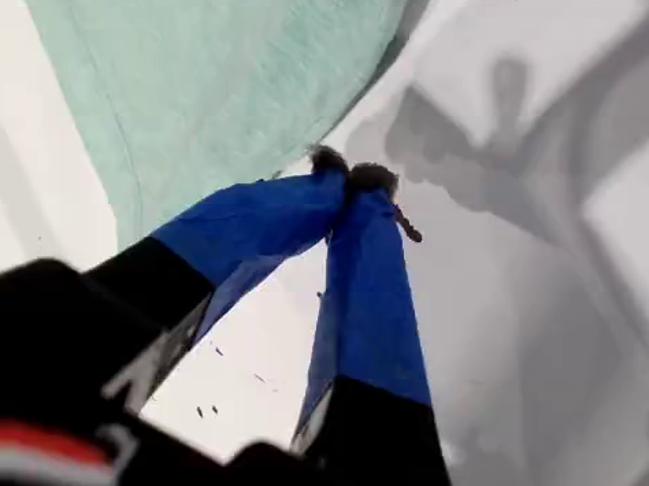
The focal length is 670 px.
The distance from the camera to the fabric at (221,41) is 0.239 m.
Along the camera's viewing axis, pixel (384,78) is 0.199 m out.
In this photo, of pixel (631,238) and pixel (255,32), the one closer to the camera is pixel (631,238).
